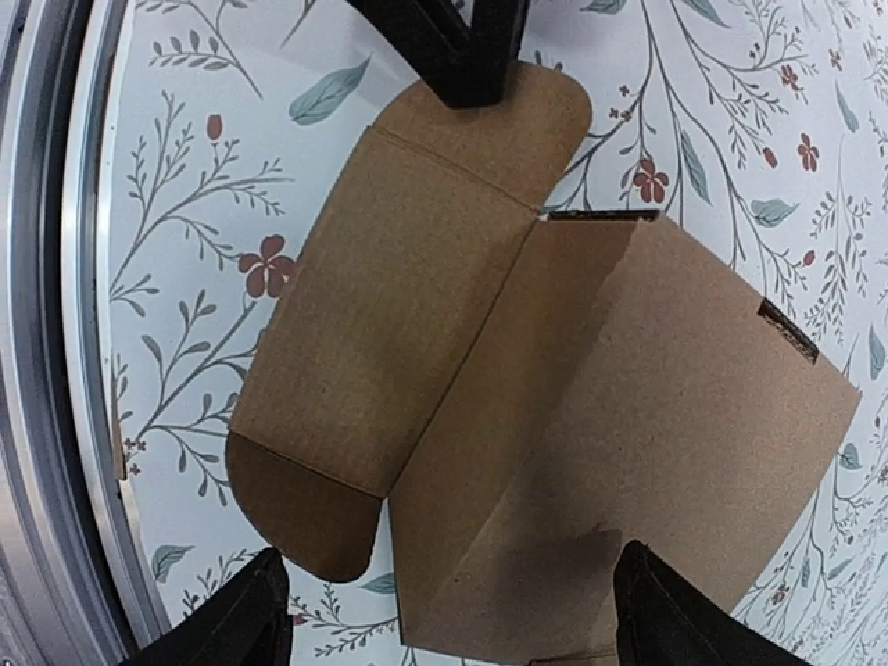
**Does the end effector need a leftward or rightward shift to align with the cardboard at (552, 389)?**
Right.

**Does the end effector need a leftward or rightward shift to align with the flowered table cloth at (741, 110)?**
Right.

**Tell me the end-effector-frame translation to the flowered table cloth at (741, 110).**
0.120 m to the right; 0.105 m up; 0.113 m forward.

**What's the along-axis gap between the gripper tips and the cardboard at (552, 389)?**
0.013 m.

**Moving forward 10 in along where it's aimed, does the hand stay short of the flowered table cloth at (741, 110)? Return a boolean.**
False

